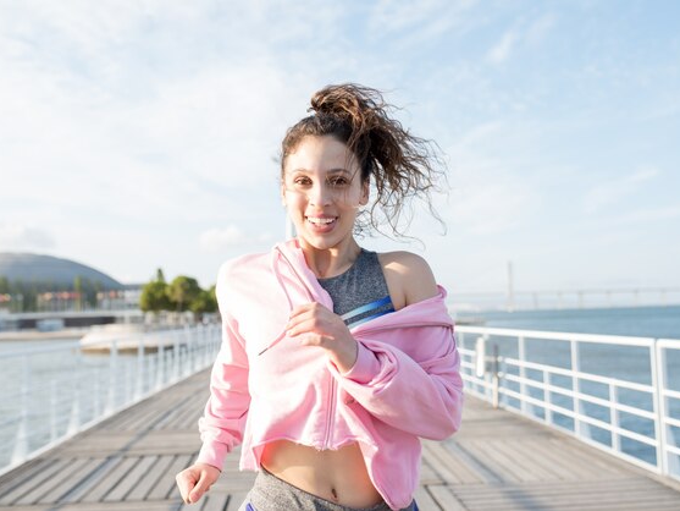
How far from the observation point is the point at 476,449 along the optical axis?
196 inches

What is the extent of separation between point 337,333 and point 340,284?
0.23 metres

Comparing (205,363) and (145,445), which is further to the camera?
(205,363)

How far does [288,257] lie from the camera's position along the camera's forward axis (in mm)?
1111

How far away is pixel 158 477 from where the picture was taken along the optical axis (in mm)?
4216

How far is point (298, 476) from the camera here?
108cm

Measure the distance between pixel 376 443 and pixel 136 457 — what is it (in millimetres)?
4297

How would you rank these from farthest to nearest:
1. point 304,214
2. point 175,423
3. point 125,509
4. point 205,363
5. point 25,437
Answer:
1. point 205,363
2. point 175,423
3. point 25,437
4. point 125,509
5. point 304,214

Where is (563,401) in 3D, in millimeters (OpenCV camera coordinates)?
(5666, 3701, 17380)

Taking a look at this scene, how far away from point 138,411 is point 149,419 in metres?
0.82

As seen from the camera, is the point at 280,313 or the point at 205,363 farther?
the point at 205,363

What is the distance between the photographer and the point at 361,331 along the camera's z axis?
3.32ft

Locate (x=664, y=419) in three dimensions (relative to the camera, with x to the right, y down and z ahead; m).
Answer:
(1.92, 0.97, 4.06)

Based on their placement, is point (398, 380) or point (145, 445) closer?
point (398, 380)

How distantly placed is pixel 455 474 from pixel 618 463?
1.08m

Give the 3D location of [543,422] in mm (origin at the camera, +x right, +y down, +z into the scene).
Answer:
(1783, 1458, 5992)

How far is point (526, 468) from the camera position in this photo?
14.3 feet

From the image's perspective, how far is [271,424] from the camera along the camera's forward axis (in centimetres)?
106

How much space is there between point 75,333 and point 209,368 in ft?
206

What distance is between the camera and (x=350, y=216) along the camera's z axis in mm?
1127

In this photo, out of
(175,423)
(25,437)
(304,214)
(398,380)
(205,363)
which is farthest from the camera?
(205,363)

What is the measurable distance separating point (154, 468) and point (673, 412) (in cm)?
1665

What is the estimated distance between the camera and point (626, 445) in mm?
13701
